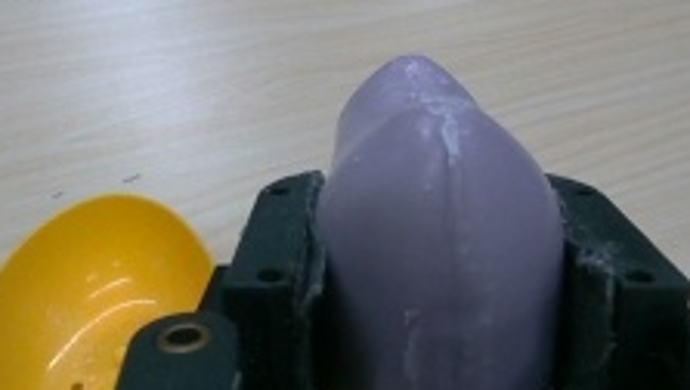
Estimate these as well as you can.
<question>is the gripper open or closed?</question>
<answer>partly open, around an object</answer>
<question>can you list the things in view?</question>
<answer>a pale purple rounded object between dark gripper jaws, and a shiny yellow-orange bowl-like piece on a light wood-look surface.</answer>
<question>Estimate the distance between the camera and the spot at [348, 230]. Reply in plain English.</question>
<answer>That's 85 millimeters.</answer>
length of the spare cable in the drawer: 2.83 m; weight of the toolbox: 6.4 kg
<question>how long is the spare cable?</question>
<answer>the spare cable is 2.83 m long.</answer>
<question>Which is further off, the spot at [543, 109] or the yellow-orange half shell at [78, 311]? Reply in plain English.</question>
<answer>The more distant is the spot at [543, 109].</answer>
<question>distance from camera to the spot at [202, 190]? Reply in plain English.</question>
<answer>The camera is 320 millimeters from the spot at [202, 190].</answer>
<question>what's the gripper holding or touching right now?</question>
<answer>a smooth, pale purple rounded object</answer>
